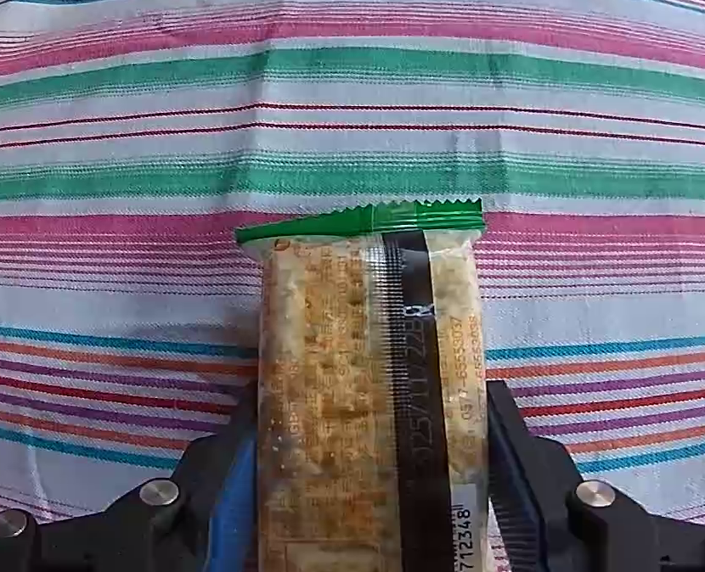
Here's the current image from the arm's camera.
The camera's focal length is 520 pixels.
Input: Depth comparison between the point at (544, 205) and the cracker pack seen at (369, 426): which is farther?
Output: point at (544, 205)
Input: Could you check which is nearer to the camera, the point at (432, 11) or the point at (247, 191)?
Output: point at (247, 191)
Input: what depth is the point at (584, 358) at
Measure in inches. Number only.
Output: 5.0
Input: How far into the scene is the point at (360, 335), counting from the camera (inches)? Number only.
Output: 4.2
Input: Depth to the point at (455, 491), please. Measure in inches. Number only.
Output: 3.8
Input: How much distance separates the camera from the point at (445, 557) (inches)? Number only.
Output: 3.6
